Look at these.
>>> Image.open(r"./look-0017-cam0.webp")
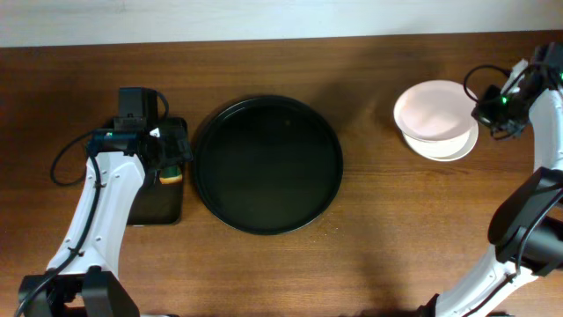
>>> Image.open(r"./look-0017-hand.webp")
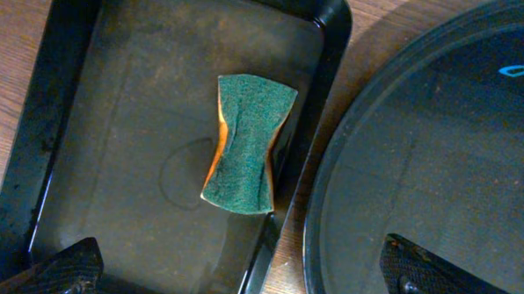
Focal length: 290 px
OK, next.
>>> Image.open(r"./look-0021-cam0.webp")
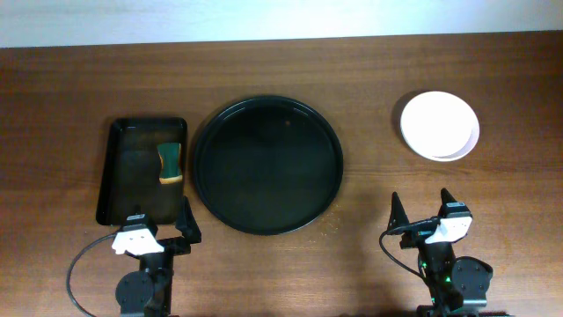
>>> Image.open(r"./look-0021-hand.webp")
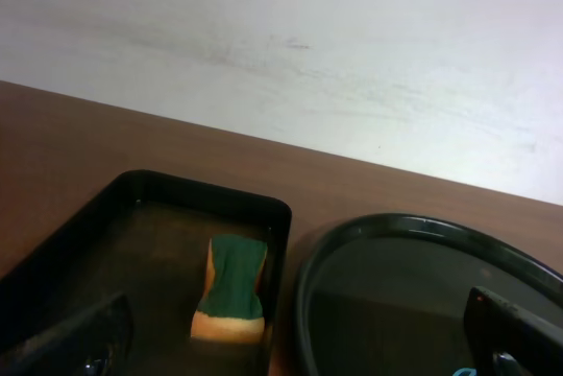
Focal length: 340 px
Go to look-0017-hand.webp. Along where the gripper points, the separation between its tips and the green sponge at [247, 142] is 0.107m.
